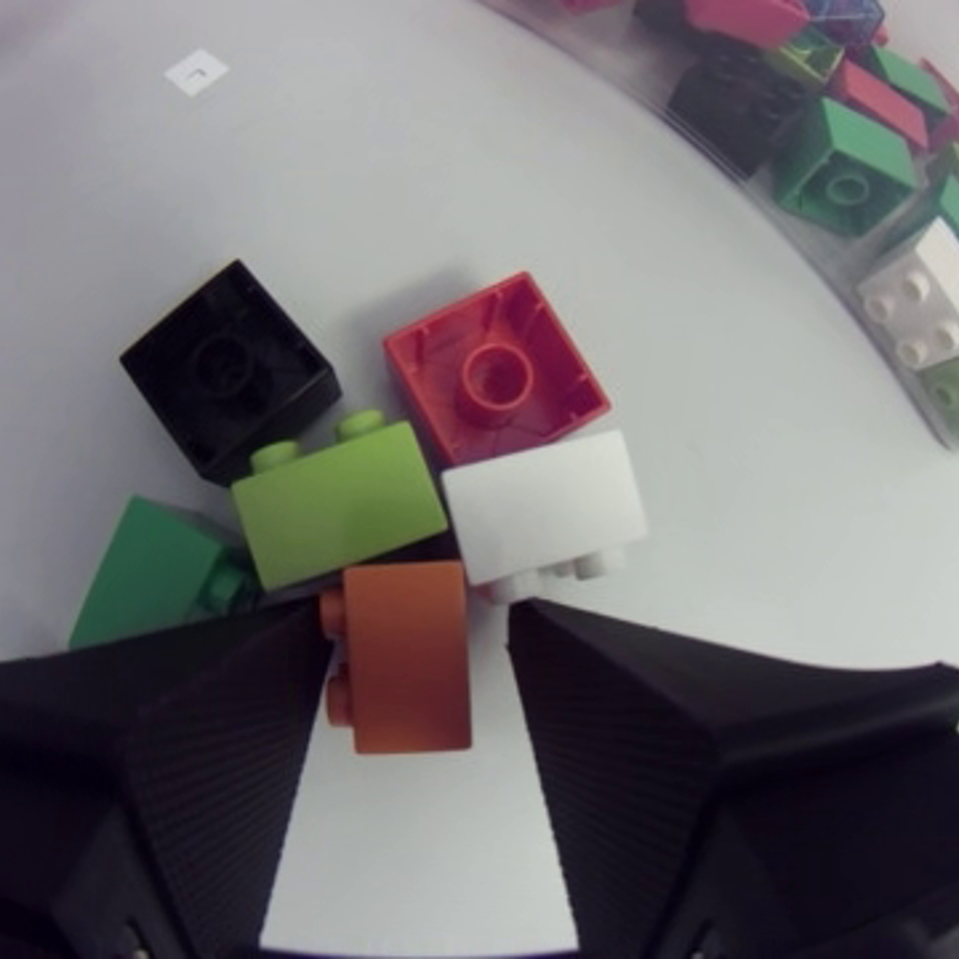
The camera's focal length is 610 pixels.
(1) If a scanner read this picture from top to bottom, which of the lime brick seen at (339, 507) or the dark orange brick seen at (406, 656) would get scanned first?
Solution: the lime brick
(2) After turning the picture upside down, would the dark orange brick seen at (406, 656) end up nearer the bottom edge than the lime brick seen at (339, 507)?
Solution: no
